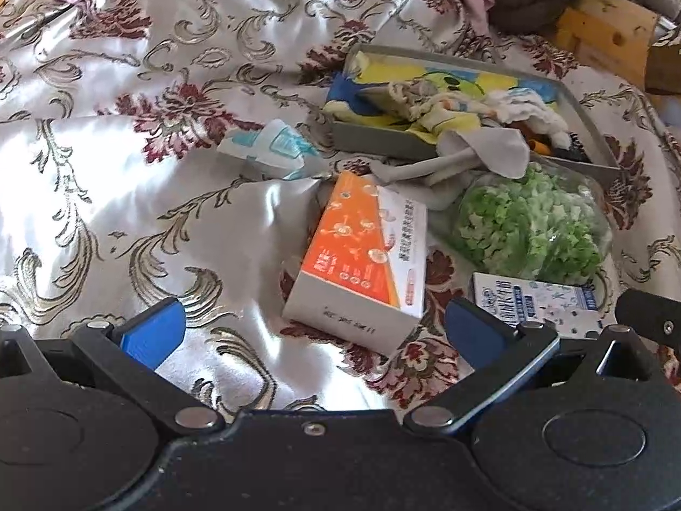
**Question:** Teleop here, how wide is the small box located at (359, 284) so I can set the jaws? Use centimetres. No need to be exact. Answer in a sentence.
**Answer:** A gripper closing on the small box located at (359, 284) needs an opening of about 8 cm.

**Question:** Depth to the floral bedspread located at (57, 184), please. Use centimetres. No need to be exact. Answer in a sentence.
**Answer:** The floral bedspread located at (57, 184) lies at roughly 24 cm from the camera.

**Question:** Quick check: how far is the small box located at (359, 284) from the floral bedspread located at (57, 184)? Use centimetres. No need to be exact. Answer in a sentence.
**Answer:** The real-world distance between the small box located at (359, 284) and the floral bedspread located at (57, 184) is approximately 22 cm.

